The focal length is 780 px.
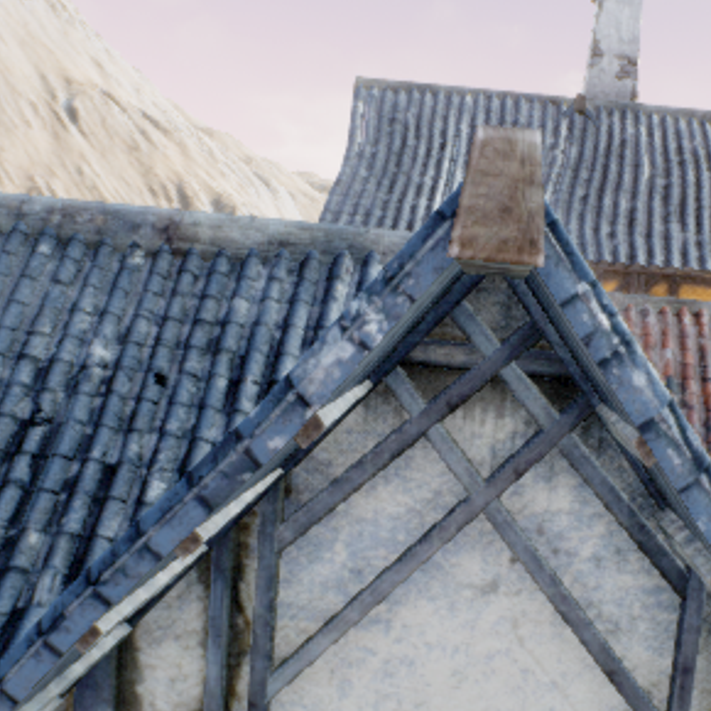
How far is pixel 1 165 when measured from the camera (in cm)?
6408

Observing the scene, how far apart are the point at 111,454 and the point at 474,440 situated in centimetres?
236

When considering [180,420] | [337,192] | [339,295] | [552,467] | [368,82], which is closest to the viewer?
[552,467]

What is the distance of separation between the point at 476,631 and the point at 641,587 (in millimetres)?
642

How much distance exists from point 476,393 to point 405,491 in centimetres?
45

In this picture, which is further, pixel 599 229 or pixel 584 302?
pixel 599 229

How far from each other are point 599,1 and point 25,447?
45.0 ft

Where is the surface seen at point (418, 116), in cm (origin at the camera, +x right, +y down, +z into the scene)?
(124, -428, 1447)

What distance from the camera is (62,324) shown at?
16.4ft

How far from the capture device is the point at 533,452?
109 inches

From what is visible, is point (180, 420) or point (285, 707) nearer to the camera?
point (285, 707)

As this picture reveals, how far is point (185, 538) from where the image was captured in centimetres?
214

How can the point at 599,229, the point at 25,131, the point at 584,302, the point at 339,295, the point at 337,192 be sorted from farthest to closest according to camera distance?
the point at 25,131, the point at 337,192, the point at 599,229, the point at 339,295, the point at 584,302

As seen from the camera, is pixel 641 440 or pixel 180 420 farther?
pixel 180 420

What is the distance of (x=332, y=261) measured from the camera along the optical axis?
510 cm

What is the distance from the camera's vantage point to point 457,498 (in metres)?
2.86

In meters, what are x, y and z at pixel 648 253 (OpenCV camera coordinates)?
(4.72, -1.62, 12.04)

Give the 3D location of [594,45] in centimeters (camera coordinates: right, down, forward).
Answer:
(452, -574, 1442)

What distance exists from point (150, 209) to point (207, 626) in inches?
120

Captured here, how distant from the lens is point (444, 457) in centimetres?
283

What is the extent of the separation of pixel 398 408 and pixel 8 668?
1.42m

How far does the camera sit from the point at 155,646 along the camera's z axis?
10.2 feet

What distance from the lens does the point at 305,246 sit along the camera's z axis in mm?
5133
